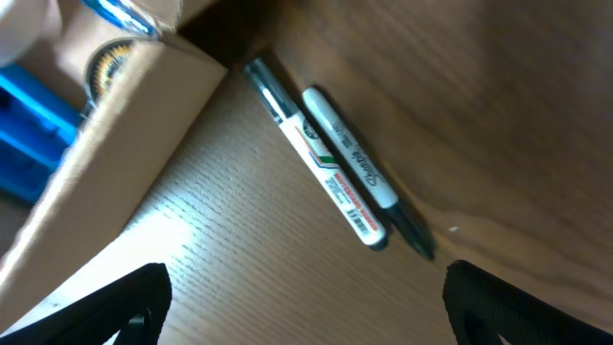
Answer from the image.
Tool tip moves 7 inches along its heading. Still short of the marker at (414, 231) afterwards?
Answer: No
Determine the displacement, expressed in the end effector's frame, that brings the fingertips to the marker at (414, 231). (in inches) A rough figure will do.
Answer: Right by 3 inches, down by 2 inches, forward by 4 inches
